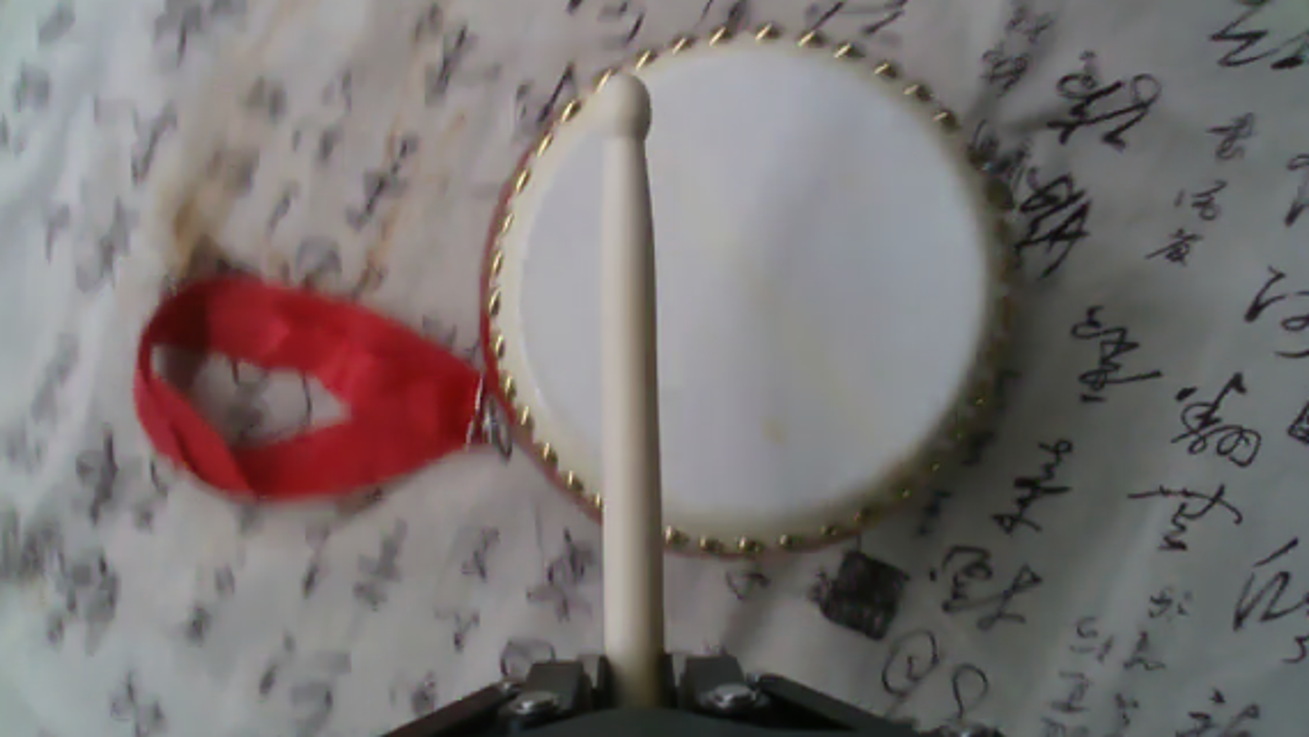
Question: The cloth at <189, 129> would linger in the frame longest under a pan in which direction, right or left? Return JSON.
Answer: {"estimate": "left"}

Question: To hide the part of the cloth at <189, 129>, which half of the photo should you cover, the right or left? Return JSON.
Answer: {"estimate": "left"}

